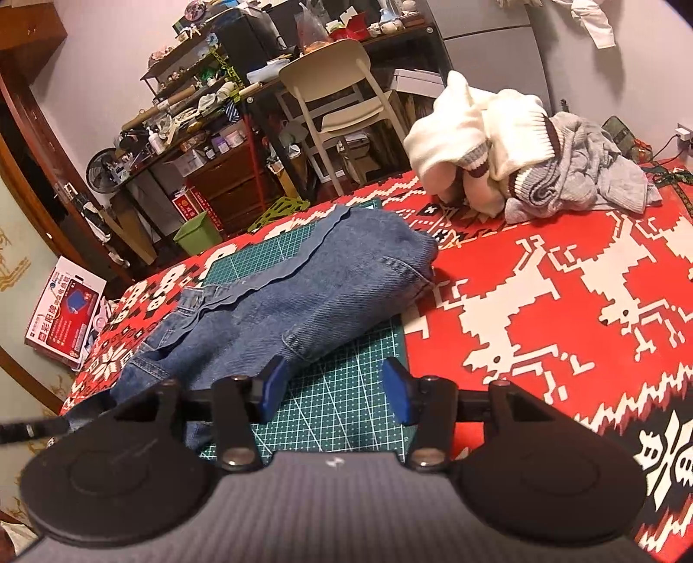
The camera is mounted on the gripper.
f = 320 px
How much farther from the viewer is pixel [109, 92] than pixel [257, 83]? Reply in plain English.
Pixel [109, 92] is 0.35 meters farther back.
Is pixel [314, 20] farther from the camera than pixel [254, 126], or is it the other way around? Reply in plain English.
Pixel [254, 126].
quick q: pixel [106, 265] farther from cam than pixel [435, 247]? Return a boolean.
True
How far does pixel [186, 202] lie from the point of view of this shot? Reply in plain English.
The camera is 2.02 meters from pixel [186, 202].
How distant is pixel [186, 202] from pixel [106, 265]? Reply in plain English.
Approximately 0.71 meters.
